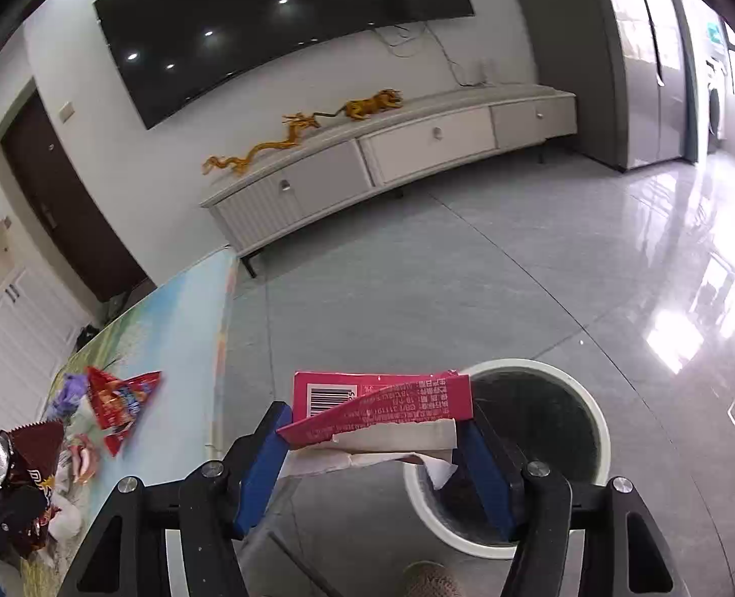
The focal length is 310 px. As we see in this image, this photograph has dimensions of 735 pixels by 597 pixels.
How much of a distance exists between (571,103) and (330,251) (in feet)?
4.76

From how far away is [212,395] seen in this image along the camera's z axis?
21.4cm

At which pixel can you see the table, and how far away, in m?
(187, 331), 0.288 m

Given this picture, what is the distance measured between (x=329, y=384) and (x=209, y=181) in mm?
1465

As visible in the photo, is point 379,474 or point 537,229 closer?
point 379,474

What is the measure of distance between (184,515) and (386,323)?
81.9 cm

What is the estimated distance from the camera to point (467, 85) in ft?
4.18

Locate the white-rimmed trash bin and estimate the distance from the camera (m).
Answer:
(598, 432), 0.263 m

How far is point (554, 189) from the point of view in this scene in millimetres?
1121

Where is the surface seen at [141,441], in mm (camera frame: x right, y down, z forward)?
(-200, 119, 199)

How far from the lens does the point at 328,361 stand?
2.709 feet

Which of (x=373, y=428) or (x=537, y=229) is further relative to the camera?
(x=537, y=229)

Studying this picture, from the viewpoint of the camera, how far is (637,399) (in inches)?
18.35

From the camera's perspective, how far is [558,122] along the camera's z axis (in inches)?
46.05

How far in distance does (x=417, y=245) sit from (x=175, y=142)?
1161mm

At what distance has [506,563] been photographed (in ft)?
1.16

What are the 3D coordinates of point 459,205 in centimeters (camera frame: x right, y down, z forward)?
(37.2, -38.6, 120.1)

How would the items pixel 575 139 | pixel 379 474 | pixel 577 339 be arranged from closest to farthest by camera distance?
pixel 379 474 → pixel 577 339 → pixel 575 139

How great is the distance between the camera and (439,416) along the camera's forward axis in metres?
0.09
